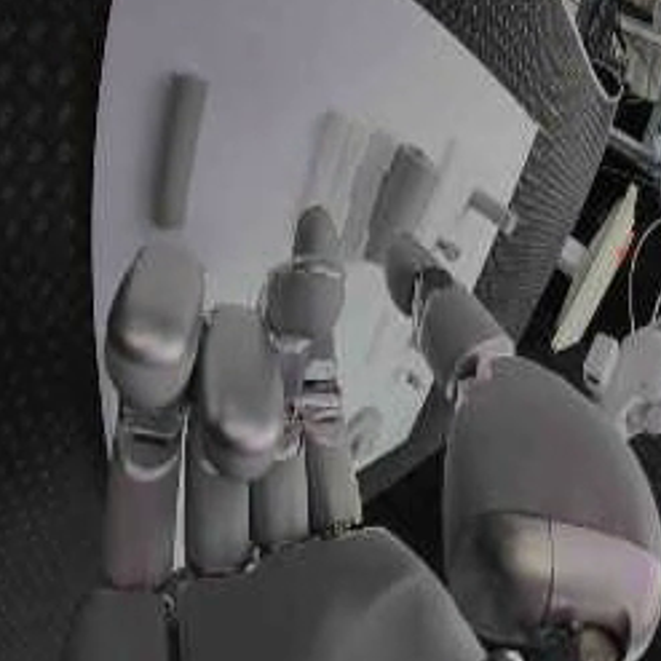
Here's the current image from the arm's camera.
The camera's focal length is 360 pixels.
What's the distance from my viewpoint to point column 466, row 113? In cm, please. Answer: Approximately 23.7 cm.
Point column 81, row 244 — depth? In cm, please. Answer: Approximately 13.6 cm.
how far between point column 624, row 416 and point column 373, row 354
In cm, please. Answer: Approximately 30.7 cm.
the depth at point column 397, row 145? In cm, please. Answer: Approximately 21.1 cm.
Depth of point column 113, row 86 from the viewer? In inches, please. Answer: Approximately 4.3 in.
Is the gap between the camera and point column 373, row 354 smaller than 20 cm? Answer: No.
